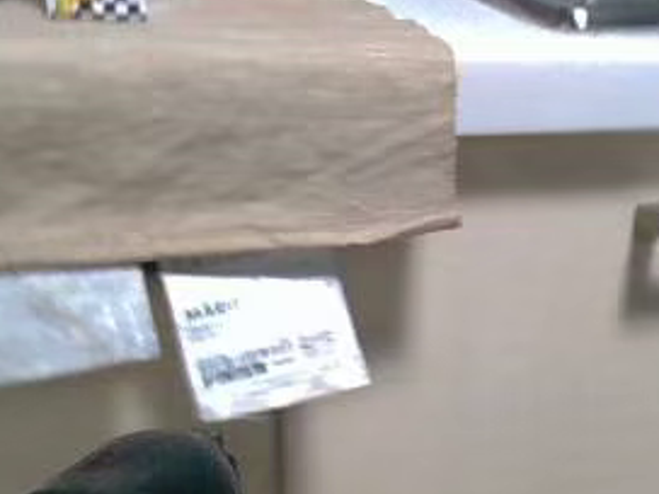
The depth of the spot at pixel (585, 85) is 43.4 centimetres.
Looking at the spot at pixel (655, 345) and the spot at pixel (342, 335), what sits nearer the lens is the spot at pixel (342, 335).
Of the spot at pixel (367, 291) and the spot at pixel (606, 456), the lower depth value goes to the spot at pixel (367, 291).
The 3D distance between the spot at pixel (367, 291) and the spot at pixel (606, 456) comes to 19.2 centimetres.
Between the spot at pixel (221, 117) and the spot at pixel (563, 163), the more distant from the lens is the spot at pixel (563, 163).
